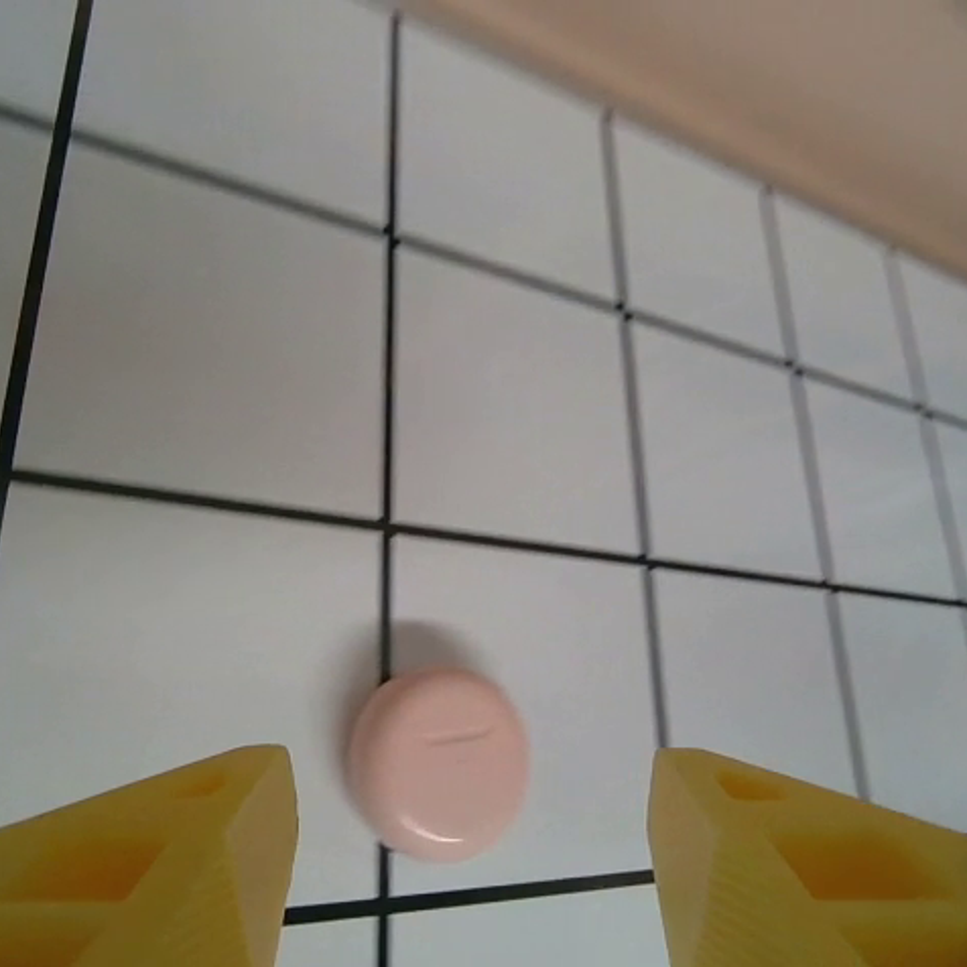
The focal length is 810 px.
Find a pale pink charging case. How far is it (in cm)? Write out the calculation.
Location: (439, 742)
Opposite edges: (438, 671), (438, 860)
Apparent span = 860 - 671 = 189 px
Real span: about 4.7 cm
Depth = focal length * real span / apparent span = 810 * 4.7 / 189 = 20.1 cm
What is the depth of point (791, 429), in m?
0.347
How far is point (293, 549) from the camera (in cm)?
21.8
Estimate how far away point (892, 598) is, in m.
0.349
